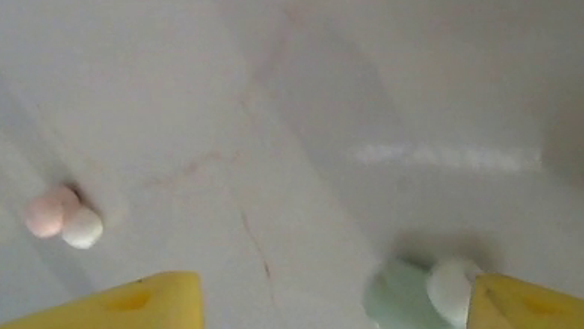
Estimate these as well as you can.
Q1. Which way is the mint earbud at (418, 304) from the fingertips, left or right, and how far, in cm? Round it. Write numbers in words.
A1. Right: two centimetres

Q2. How far must I push the gripper forward so the fingertips line up with the mint earbud at (418, 304), in cm? Round it. Write numbers in words.
A2. Two centimetres

